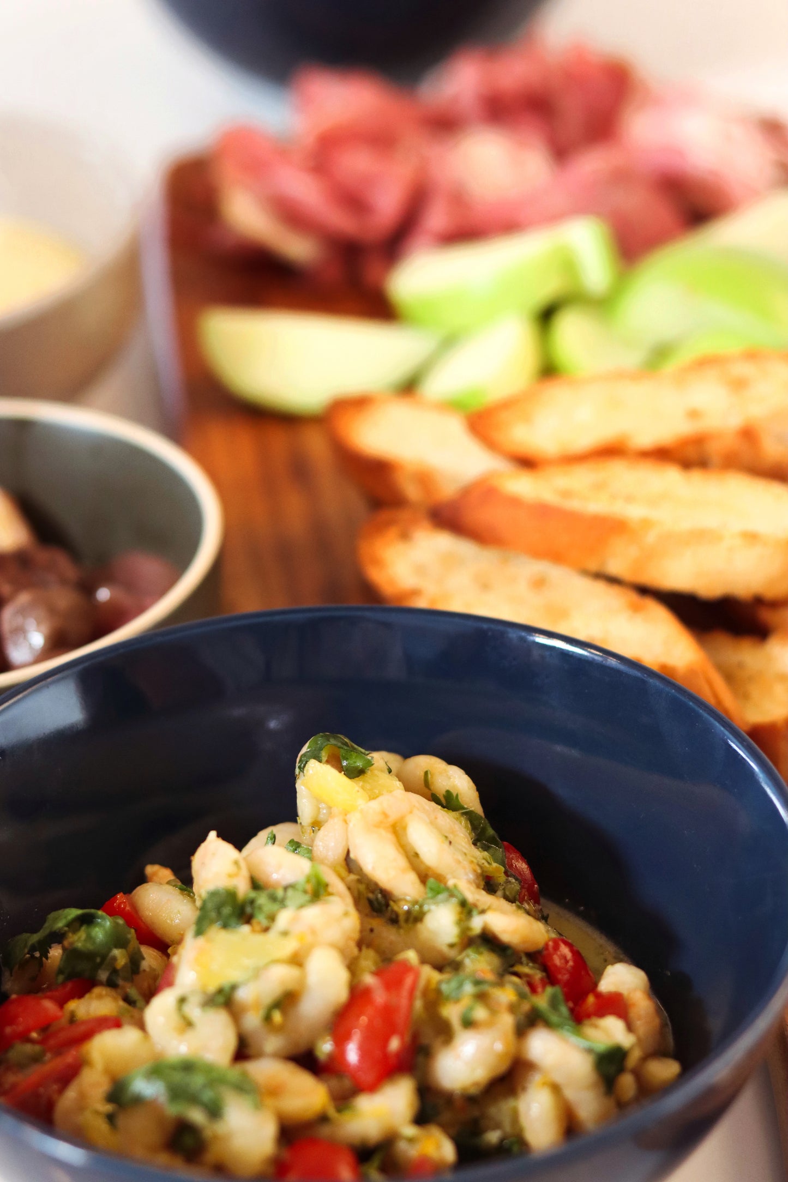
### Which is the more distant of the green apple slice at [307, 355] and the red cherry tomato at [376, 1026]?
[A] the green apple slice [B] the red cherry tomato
A

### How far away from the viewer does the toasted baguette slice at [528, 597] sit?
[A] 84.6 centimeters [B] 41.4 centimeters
B

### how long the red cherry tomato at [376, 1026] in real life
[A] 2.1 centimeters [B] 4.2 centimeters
A

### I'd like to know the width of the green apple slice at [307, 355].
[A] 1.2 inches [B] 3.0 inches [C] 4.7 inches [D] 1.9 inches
A

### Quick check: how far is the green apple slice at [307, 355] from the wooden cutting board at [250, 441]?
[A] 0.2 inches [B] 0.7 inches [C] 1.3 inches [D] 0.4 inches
C

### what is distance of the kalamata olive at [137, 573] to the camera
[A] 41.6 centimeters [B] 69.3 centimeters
A

